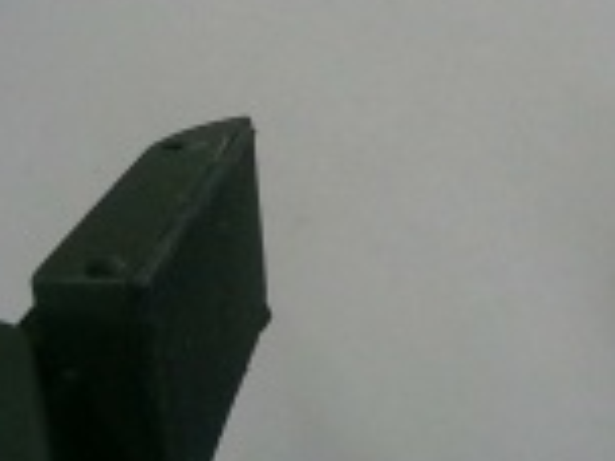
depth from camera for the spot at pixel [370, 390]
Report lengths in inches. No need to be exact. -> about 7 inches
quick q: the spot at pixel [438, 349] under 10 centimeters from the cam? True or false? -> false
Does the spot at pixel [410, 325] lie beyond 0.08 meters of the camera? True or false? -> true
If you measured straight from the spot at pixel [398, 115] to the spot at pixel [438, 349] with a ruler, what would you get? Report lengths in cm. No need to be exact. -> about 6 centimeters
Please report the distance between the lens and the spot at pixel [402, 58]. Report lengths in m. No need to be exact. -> about 0.22 meters
